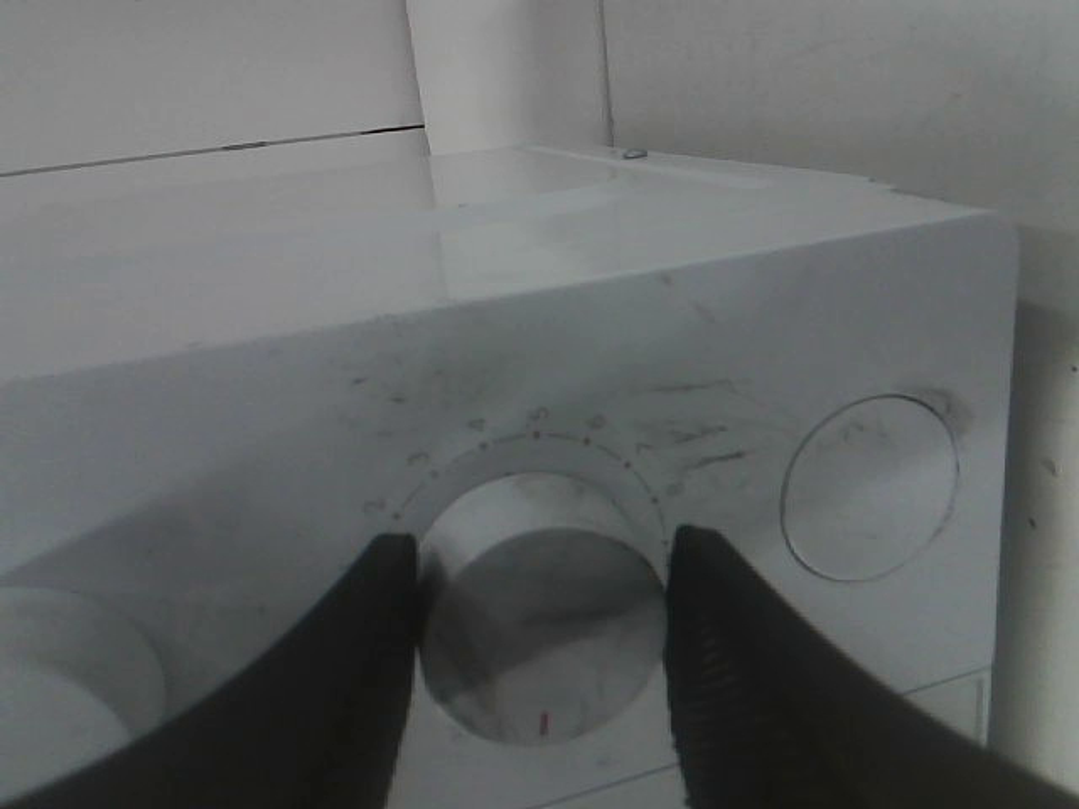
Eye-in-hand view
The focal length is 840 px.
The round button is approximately 3.5 cm in width.
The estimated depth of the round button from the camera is 14.9 cm.
